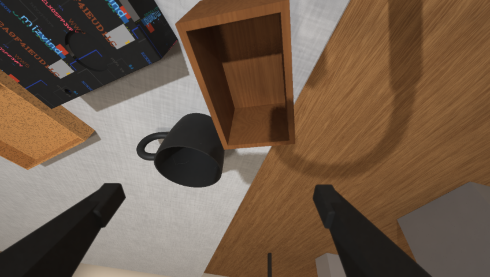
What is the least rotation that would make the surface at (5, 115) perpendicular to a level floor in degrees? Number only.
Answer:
90
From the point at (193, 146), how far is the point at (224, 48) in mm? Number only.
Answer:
110
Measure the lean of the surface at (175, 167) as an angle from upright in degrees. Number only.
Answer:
4
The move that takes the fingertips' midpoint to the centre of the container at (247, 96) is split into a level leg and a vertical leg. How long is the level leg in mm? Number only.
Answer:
15
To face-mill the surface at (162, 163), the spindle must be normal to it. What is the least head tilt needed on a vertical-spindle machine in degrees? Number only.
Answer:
88
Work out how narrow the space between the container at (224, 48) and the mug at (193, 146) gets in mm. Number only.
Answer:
22
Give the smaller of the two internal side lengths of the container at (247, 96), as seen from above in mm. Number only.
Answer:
65
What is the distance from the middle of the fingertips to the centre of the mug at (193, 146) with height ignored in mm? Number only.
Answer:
143
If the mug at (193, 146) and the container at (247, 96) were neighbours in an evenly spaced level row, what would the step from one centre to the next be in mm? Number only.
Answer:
134
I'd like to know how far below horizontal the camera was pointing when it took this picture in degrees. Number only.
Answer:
45
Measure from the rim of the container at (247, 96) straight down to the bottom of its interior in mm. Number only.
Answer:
67
